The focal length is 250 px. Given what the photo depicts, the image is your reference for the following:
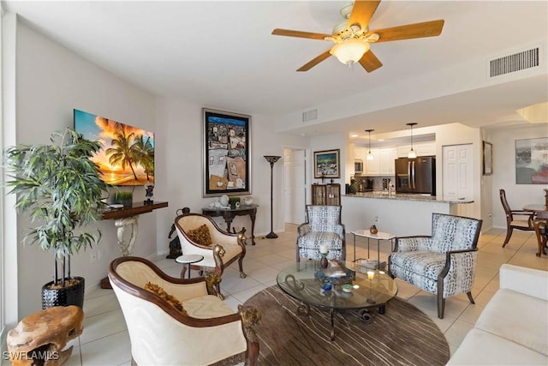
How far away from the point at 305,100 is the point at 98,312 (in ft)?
14.0

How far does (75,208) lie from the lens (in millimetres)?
2023

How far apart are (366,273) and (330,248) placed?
35.6 inches

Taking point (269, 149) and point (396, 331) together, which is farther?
point (269, 149)

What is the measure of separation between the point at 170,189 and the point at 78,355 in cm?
290

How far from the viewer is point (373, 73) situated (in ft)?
11.1

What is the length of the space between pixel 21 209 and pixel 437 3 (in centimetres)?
382

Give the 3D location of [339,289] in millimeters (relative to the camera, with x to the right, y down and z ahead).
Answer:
(604, 979, 2312)

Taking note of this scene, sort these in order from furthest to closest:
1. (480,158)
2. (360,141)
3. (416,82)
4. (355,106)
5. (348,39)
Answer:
1. (360,141)
2. (480,158)
3. (355,106)
4. (416,82)
5. (348,39)

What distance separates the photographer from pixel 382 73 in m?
3.39

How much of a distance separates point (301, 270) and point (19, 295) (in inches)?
103

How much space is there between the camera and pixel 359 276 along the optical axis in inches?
104

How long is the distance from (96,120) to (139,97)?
3.99 feet

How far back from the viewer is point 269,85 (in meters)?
3.86

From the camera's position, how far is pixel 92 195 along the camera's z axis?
2.18 meters

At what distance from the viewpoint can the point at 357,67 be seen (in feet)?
10.6

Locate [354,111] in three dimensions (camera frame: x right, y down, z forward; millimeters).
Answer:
(1377, -1237, 4316)

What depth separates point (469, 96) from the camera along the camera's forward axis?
3332mm

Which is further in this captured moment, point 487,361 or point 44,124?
point 44,124

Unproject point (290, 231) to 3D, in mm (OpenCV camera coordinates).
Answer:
(420, 1226, 6305)

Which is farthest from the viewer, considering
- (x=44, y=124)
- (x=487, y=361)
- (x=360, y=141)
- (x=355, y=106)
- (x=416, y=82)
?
(x=360, y=141)

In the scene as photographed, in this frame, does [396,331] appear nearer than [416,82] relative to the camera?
Yes

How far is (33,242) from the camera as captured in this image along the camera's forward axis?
2088mm
